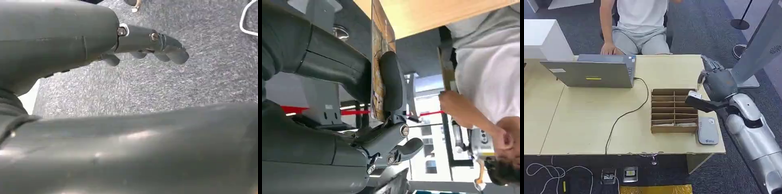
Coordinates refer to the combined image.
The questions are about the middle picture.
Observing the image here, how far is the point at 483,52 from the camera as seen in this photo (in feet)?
2.72

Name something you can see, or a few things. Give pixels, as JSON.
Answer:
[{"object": "card", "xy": [377, 60]}]

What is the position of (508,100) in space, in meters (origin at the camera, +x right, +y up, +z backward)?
(0.541, -0.016, -0.808)

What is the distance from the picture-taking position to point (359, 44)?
2.21 m

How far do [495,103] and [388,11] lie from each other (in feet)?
2.23

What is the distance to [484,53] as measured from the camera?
82.6cm

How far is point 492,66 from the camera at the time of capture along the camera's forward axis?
0.82 metres

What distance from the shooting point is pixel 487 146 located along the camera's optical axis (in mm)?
1644

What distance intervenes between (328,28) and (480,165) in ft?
5.96

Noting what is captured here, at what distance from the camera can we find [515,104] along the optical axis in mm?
799

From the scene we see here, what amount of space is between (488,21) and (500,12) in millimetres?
52

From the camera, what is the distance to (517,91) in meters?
0.79

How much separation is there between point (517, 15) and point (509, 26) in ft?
0.17

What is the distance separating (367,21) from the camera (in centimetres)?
178.9

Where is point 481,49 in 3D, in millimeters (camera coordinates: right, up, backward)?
(425, 222, -832)
